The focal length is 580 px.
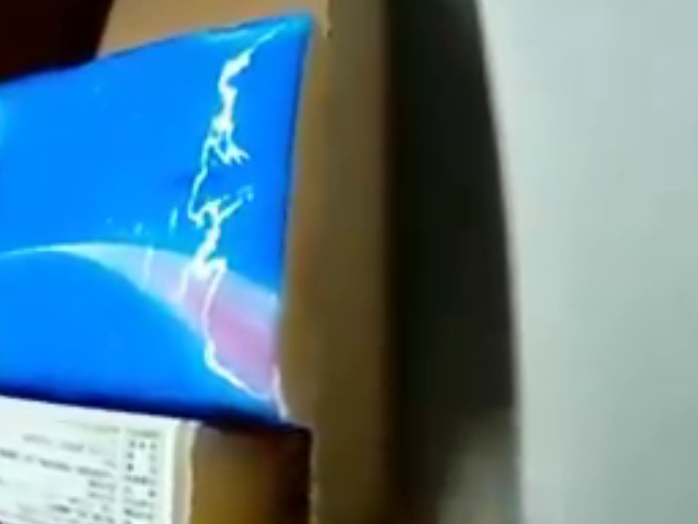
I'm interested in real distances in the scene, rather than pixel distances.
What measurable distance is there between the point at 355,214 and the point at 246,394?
0.140ft

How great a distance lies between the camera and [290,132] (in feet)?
0.416

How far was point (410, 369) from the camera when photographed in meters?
0.161

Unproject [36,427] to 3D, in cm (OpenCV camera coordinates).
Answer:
(-6.8, 3.5, 10.8)

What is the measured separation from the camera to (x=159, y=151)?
13.1cm

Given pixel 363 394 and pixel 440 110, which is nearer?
pixel 363 394

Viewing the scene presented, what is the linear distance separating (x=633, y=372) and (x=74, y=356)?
14.6 cm

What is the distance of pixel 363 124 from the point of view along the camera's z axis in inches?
5.13

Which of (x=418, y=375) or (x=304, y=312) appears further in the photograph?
(x=418, y=375)

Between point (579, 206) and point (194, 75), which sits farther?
point (579, 206)

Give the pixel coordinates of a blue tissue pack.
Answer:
[113, 219]

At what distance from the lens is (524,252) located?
0.165m

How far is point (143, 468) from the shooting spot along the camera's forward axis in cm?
10.0

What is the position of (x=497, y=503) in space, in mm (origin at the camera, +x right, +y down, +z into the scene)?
(41, 66, 145)

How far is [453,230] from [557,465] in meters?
0.075

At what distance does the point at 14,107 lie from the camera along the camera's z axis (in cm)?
15.1

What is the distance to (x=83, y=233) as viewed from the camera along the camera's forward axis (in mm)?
129

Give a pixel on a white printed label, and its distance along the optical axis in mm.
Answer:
(25, 470), 105 mm

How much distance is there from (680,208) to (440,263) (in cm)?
7.8
